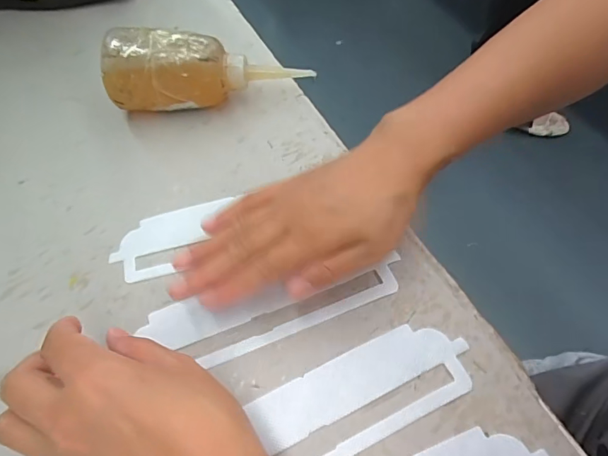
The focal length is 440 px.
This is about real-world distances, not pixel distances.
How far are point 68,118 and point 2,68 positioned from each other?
123mm

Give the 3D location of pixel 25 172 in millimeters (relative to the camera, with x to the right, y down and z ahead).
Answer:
(-236, -47, 371)

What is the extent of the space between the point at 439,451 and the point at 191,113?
32.0 centimetres

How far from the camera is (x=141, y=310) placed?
30.2 cm

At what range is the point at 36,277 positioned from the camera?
32.1 cm

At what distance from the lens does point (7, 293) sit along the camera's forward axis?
0.316m

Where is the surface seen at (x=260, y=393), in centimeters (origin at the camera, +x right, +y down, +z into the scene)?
(-2.7, 10.2, 26.9)

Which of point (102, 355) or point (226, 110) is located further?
point (226, 110)

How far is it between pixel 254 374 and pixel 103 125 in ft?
0.841

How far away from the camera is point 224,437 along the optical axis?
0.626ft

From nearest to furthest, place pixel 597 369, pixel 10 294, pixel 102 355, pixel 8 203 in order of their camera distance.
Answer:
pixel 102 355, pixel 10 294, pixel 8 203, pixel 597 369

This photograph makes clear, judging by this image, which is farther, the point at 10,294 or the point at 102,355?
the point at 10,294

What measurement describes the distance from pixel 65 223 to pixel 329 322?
22.2 cm

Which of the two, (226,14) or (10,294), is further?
(226,14)

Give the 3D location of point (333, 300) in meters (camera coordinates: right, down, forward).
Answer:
(0.020, 0.049, 0.295)

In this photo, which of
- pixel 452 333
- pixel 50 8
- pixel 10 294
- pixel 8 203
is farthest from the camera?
pixel 50 8

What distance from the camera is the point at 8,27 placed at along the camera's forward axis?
0.470 meters

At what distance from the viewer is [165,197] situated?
350mm

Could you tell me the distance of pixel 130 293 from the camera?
1.017 feet

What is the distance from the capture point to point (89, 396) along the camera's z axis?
18.9 cm

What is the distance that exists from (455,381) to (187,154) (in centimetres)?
26.5

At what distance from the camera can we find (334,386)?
10.54 inches

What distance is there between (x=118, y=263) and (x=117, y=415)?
6.13 inches
